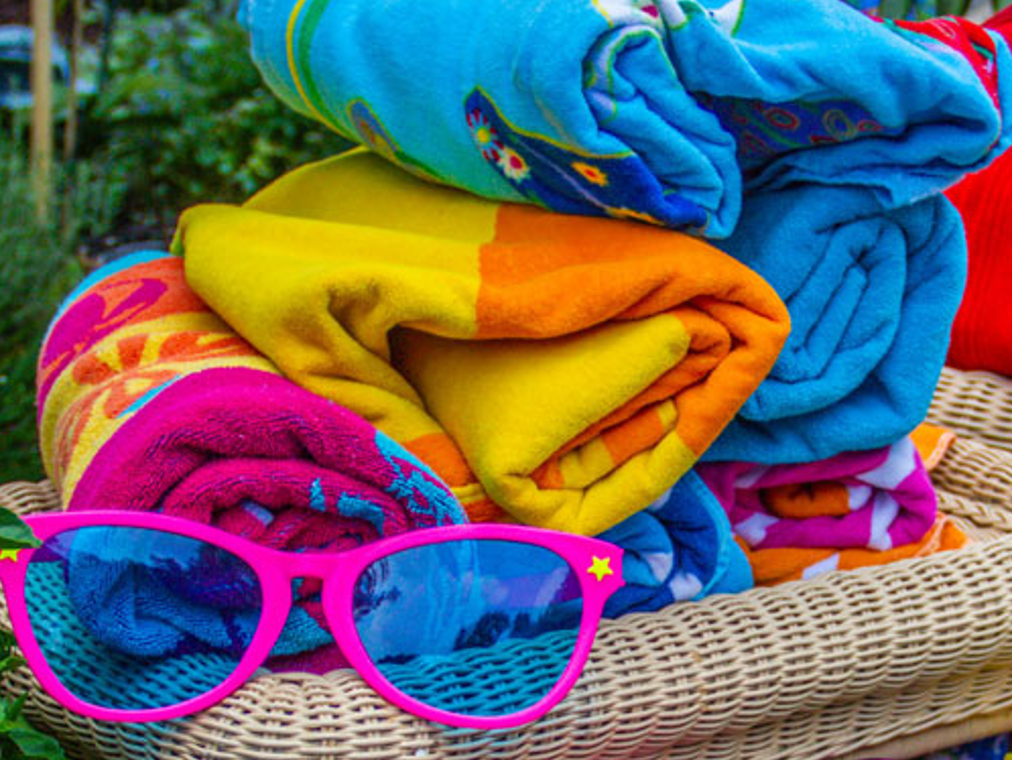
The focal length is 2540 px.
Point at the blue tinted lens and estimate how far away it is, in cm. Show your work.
Location: (139, 614)
Edges: (25, 596), (255, 628)
Apparent span = sqrt((255 - 25)^2 + (628 - 596)^2) = 232 px
Actual span: about 9.9 cm
Depth = focal length * actual span / apparent span = 2540 * 9.9 / 232 = 108.4 cm
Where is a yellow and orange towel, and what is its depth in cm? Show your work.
Location: (494, 334)
Edges: (177, 242), (738, 407)
Apparent span = sqrt((738 - 177)^2 + (407 - 242)^2) = 585 px
Actual span: about 26.6 cm
Depth = focal length * actual span / apparent span = 2540 * 26.6 / 585 = 115.5 cm
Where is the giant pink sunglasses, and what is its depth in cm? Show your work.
Location: (295, 602)
Edges: (9, 608), (600, 614)
Apparent span = sqrt((600 - 9)^2 + (614 - 608)^2) = 591 px
Actual span: about 25.5 cm
Depth = focal length * actual span / apparent span = 2540 * 25.5 / 591 = 109.6 cm
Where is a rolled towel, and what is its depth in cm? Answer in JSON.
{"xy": [624, 82], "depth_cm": 109.9}
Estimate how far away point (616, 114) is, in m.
1.097
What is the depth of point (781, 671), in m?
1.185
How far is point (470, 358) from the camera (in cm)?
116.7
